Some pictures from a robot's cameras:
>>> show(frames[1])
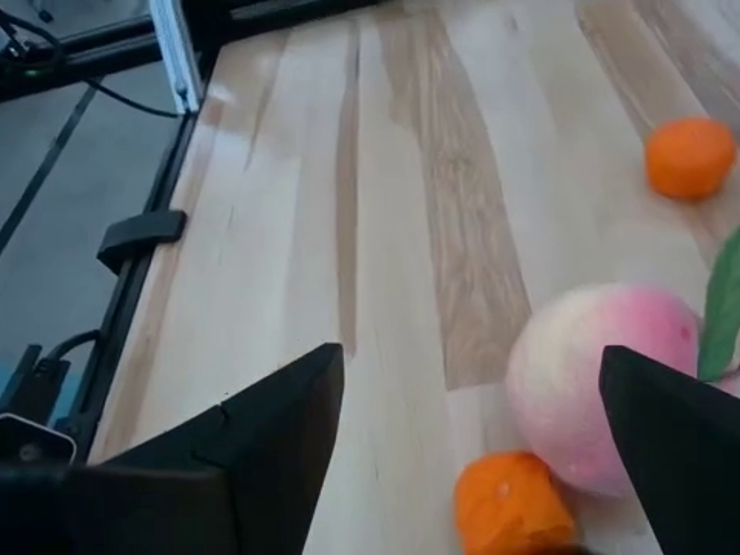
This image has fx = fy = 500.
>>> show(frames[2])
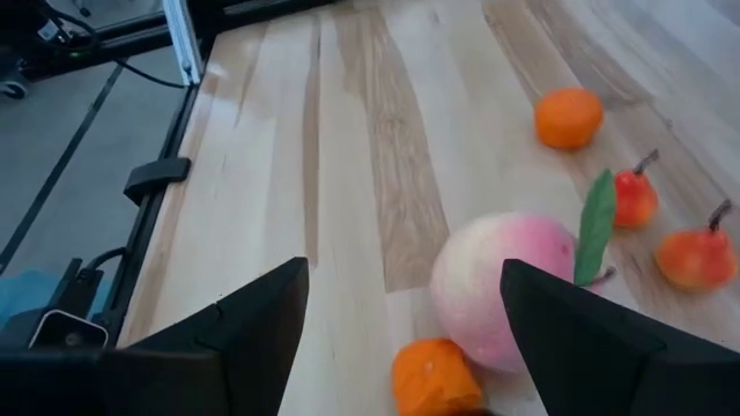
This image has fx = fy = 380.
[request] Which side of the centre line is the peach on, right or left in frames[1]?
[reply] right
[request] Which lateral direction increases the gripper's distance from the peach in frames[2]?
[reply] left
